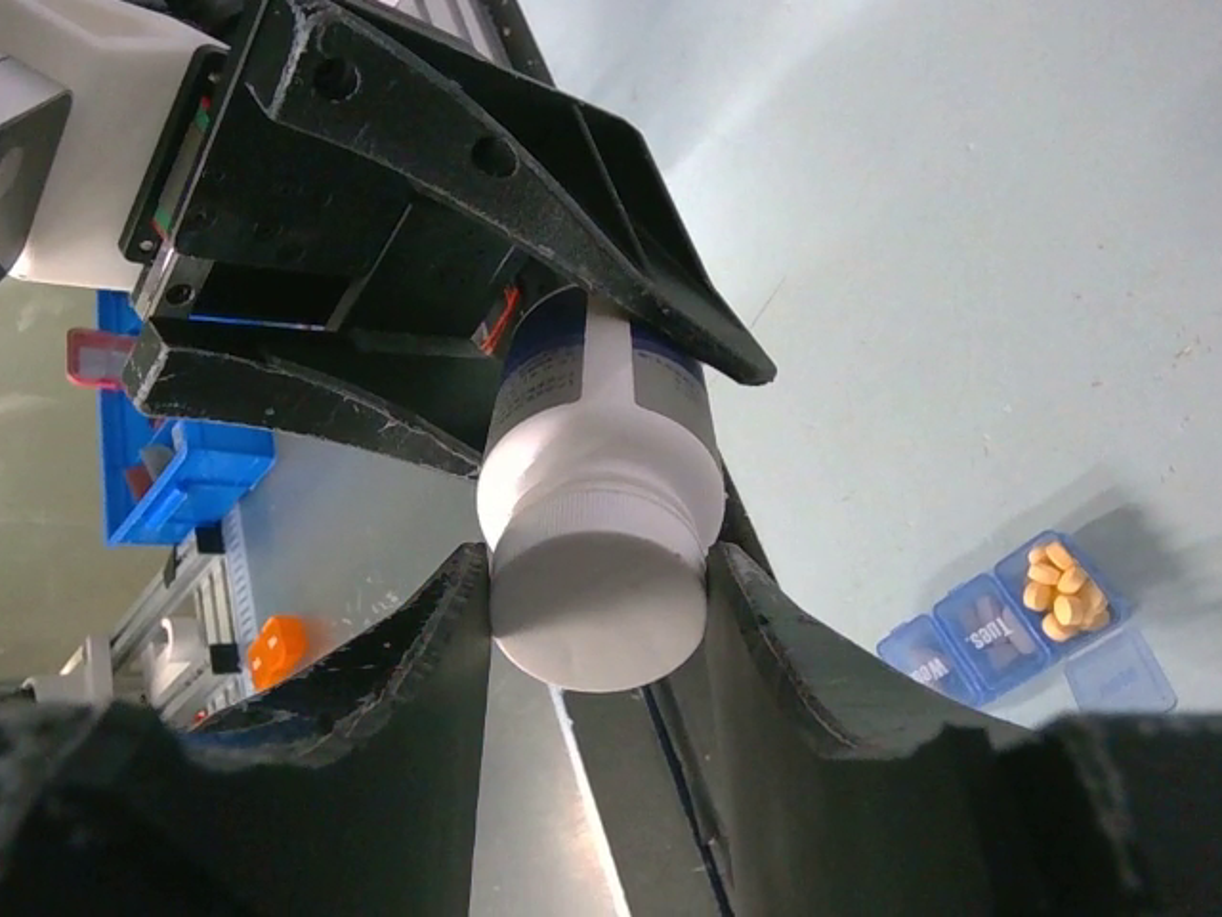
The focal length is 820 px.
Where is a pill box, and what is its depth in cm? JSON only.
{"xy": [984, 625], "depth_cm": 30.5}
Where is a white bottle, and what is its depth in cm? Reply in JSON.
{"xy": [602, 472], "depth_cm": 14.5}
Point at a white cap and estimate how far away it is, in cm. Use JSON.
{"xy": [596, 600], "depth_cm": 13.7}
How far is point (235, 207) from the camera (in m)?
0.165
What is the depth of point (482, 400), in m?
0.222
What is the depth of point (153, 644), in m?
0.864
